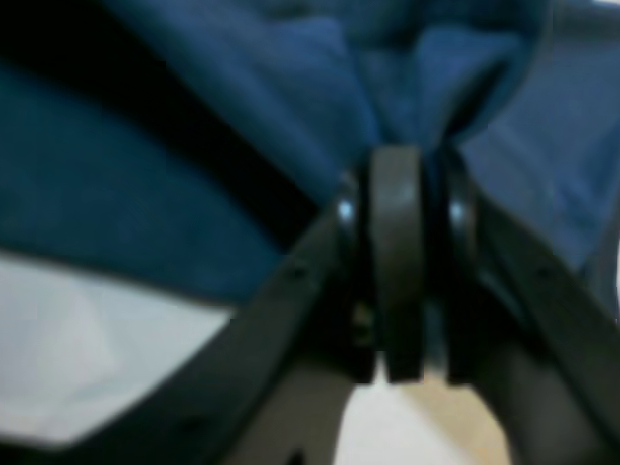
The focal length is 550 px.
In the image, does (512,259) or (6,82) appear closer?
(512,259)

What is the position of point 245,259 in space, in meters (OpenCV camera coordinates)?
(-0.022, 0.010, 0.210)

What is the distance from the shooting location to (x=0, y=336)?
20.2cm

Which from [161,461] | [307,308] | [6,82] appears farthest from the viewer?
[6,82]

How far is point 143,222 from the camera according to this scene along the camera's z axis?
208mm

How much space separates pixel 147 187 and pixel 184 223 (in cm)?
1.8

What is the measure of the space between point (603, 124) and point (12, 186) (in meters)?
0.228

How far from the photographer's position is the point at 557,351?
63 millimetres

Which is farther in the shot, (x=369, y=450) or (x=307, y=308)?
(x=369, y=450)

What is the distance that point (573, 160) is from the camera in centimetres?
21.8

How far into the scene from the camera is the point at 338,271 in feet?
0.295

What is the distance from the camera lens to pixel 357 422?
0.216m

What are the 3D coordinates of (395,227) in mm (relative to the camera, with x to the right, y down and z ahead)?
(15, -1, 94)

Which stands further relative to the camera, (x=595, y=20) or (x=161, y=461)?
(x=595, y=20)

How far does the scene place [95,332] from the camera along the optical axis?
206 millimetres

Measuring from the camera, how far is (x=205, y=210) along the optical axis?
8.32 inches

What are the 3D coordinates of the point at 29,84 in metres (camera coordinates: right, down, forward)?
(-0.087, -0.047, 0.198)

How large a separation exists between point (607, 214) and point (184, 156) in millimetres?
170

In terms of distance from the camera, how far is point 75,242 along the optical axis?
8.06 inches

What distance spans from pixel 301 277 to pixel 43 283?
0.480ft

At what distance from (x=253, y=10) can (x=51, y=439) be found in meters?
0.157

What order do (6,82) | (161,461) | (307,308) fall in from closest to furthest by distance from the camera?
(161,461)
(307,308)
(6,82)
